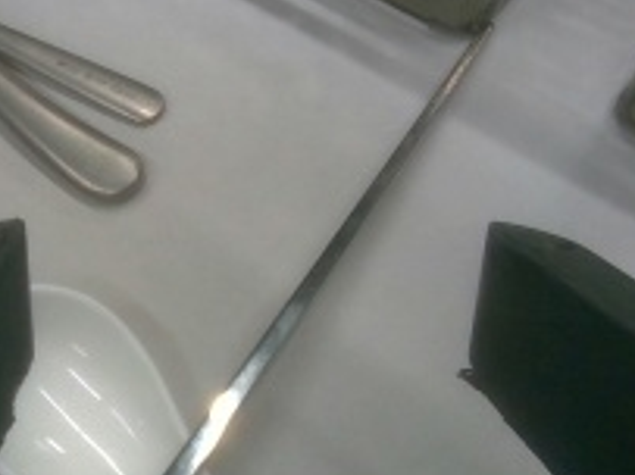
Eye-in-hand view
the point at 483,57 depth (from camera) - 8.6 in
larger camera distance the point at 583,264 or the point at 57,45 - the point at 57,45
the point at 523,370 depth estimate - 3.7 in
